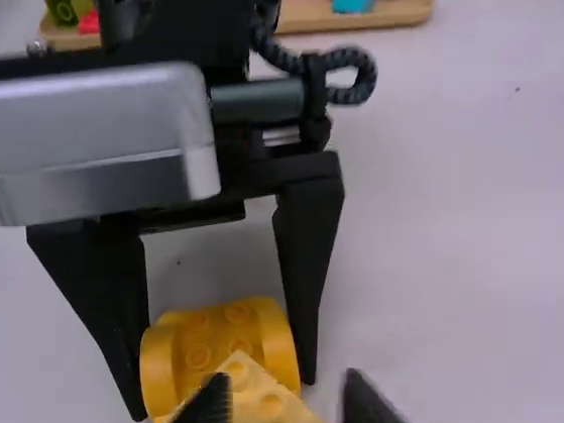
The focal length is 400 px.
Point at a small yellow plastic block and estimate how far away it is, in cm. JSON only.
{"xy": [188, 343], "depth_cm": 15.2}
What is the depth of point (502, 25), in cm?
37.4
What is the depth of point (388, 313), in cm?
18.5
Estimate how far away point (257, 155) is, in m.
0.133
